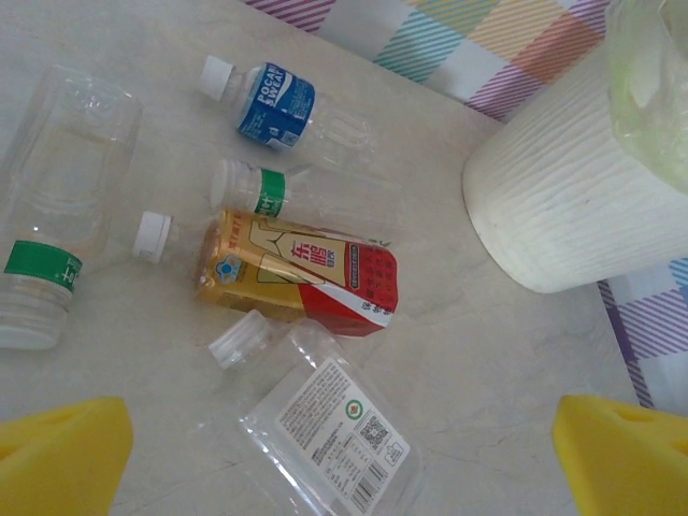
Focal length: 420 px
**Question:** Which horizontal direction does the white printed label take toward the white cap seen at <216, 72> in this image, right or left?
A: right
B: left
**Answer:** B

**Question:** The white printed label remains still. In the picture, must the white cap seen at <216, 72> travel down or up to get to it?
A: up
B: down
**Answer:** B

